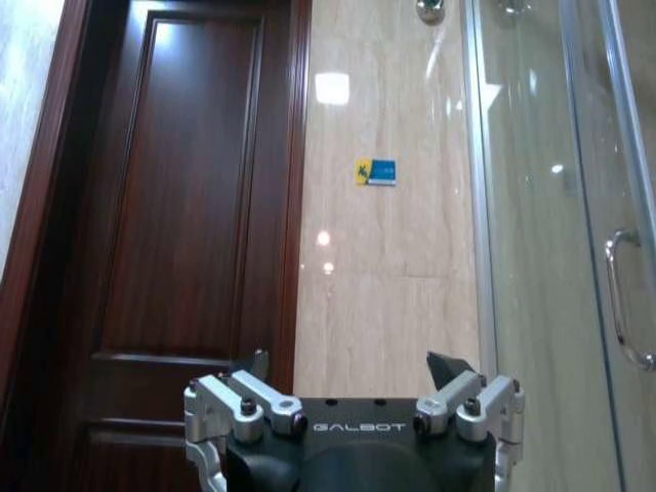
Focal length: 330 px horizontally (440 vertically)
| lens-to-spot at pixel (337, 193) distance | 969 mm |
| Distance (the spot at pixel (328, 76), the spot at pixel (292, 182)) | 299 mm |
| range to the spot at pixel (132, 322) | 996 mm |
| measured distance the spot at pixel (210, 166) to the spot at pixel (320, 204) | 406 mm |
